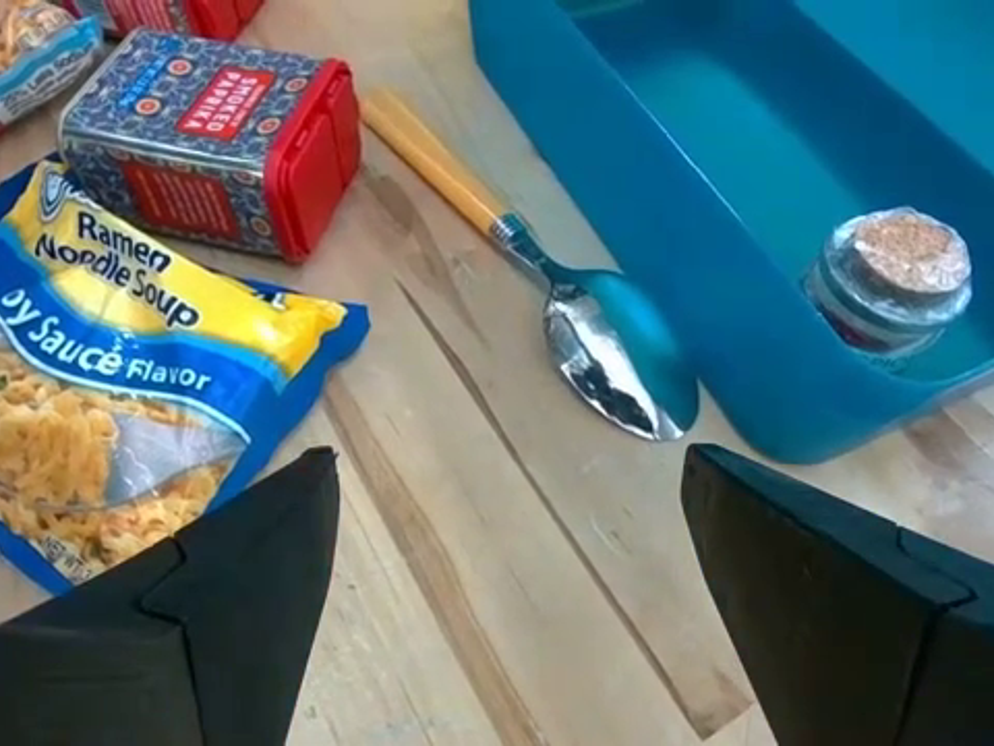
Switching this landscape shot to portrait by rotating it 90 degrees to the left, is the blue-and-yellow ramen packet @ 61,374 above or below the spice jar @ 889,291?
=> below
If the photo were rotated 90 degrees clockwise, would the blue-and-yellow ramen packet @ 61,374 appear above or below the spice jar?
=> above
If the arm reached for the image centre instead of the red-ended box @ 208,131, which way would it be off from the red-ended box @ 208,131, right or left?
=> right
